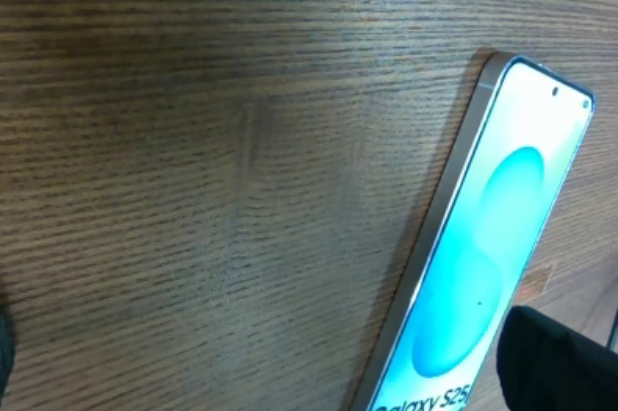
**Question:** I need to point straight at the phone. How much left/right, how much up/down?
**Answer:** Just 9.1 cm right and 0.9 cm up.

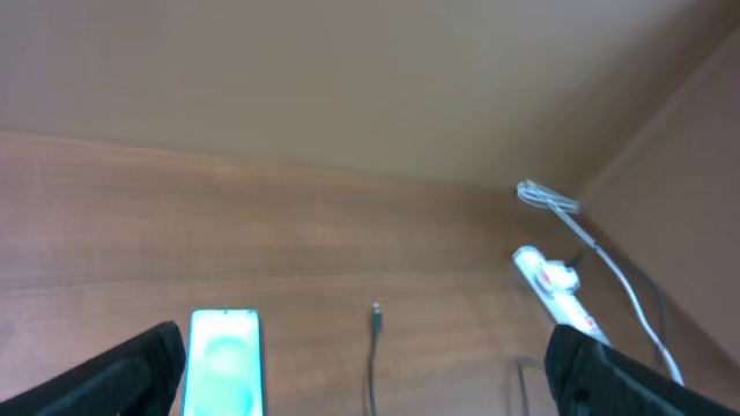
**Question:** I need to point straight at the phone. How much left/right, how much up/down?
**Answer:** Just 13.5 cm left and 22.4 cm down.

